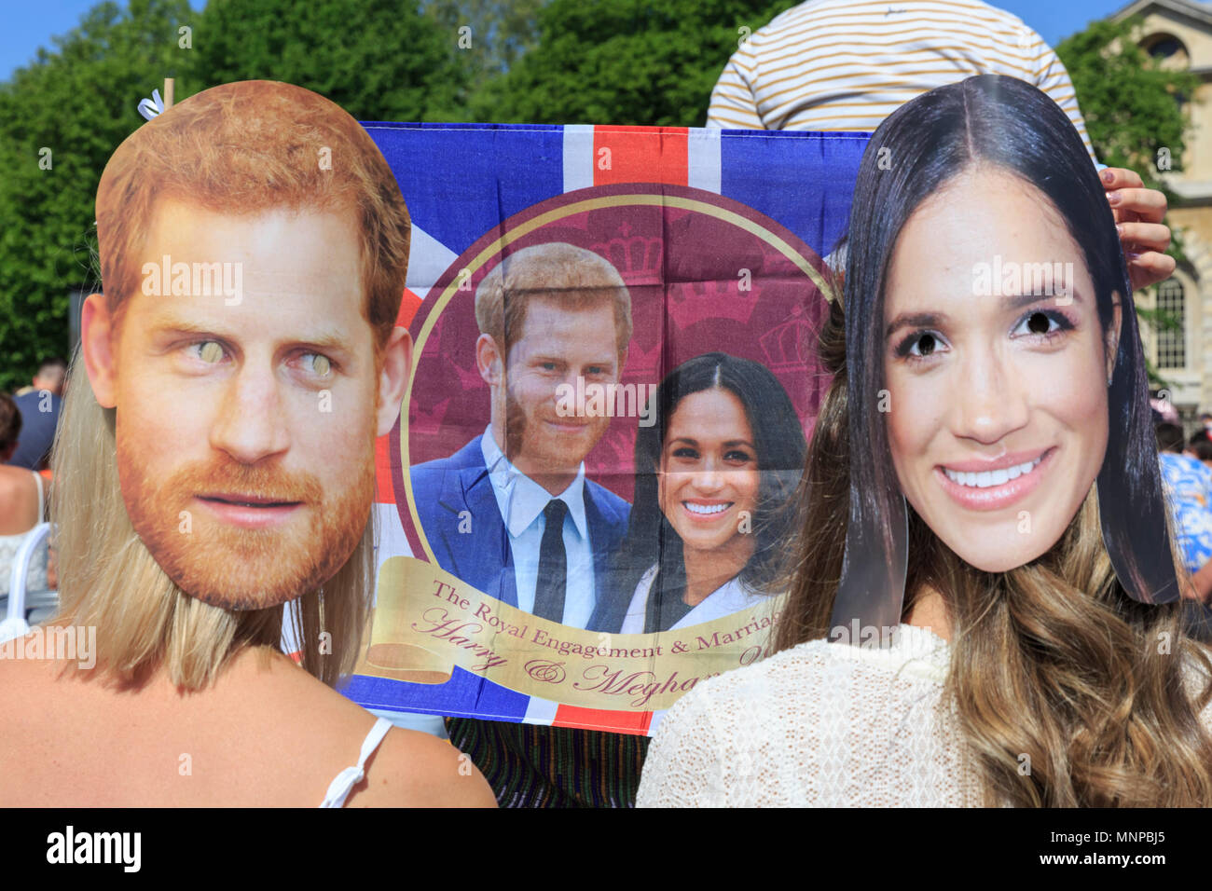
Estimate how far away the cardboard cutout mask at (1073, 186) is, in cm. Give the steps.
Edge pixels: (1002, 76), (832, 629)
True span ≈ 30.7 cm
Span in the image = sqrt((1002 - 832)^2 + (629 - 76)^2) = 579 px
Focal length ≈ 2350 px
Depth = focal length * true span / span in the image = 2350 * 30.7 / 579 = 124.6 cm
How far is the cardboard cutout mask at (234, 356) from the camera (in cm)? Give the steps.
Edge pixels: (244, 80), (244, 608)
True span ≈ 28.1 cm
Span in the image = 608 - 80 = 528 px
Depth = focal length * true span / span in the image = 2350 * 28.1 / 528 = 125.1 cm
